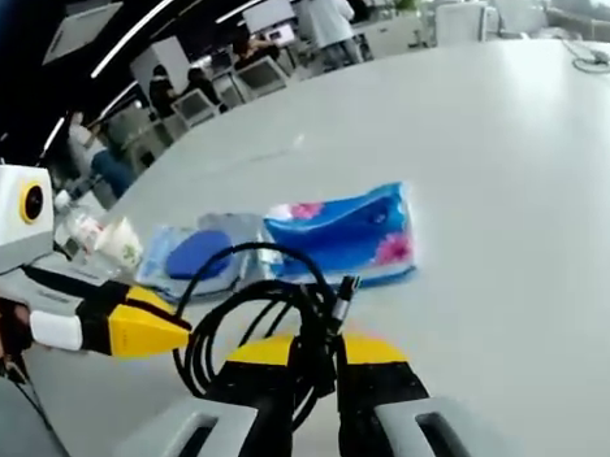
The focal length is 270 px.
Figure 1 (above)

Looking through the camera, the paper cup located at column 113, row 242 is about 32cm away.
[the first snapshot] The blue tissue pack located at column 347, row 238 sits 24cm from the camera.
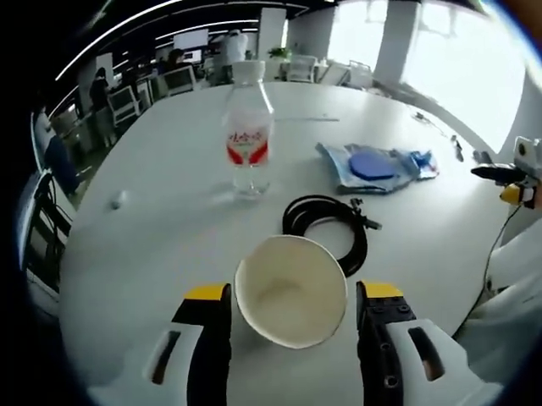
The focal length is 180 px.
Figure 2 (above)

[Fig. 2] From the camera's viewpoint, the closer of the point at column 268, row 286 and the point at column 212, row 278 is the point at column 268, row 286.
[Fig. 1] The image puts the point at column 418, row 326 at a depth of 17cm.
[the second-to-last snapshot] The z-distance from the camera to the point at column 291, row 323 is 21cm.
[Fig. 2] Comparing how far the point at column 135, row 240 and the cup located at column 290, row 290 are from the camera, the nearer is the cup located at column 290, row 290.
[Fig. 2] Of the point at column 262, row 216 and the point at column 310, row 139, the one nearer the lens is the point at column 262, row 216.
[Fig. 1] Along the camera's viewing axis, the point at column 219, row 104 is 300cm out.
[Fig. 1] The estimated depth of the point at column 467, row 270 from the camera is 18cm.
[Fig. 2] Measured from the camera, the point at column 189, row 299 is 8cm away.
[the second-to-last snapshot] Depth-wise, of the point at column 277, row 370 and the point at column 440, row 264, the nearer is the point at column 277, row 370.
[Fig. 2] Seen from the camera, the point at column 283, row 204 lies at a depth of 25cm.
